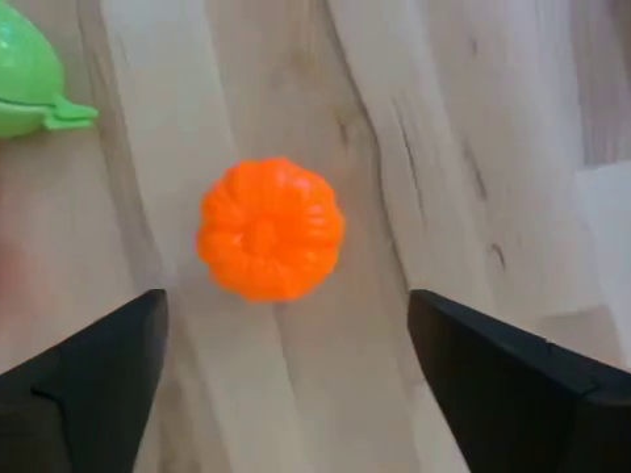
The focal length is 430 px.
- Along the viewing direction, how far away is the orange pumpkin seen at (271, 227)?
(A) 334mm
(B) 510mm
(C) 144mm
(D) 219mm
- (C)
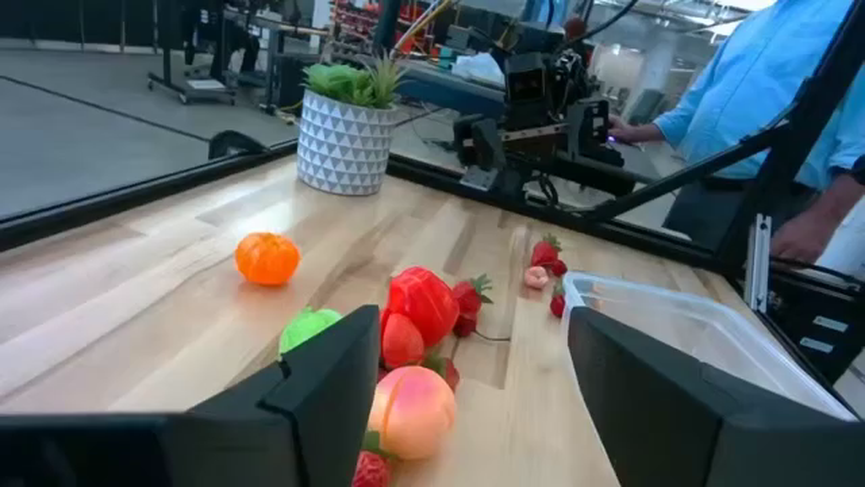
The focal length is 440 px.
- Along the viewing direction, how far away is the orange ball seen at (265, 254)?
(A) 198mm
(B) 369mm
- (B)
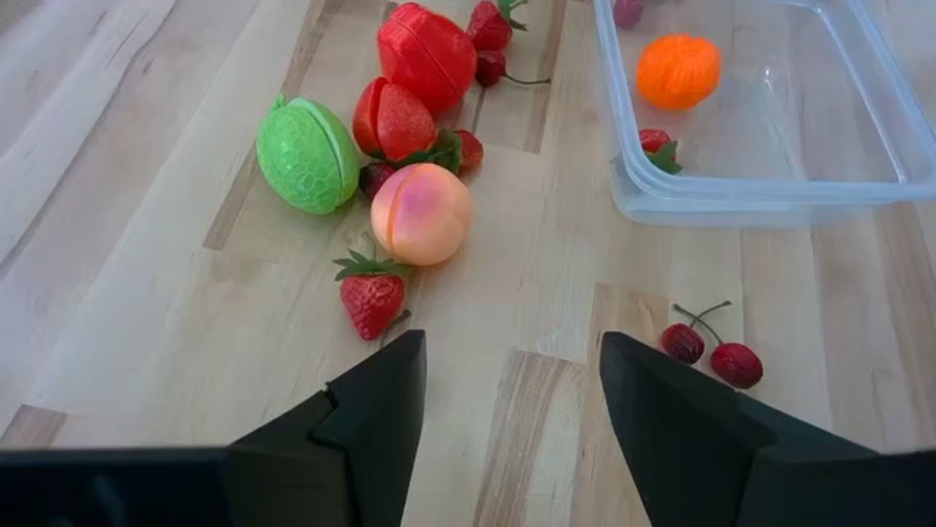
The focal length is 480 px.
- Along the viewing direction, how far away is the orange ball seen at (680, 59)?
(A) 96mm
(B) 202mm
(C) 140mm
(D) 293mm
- (D)
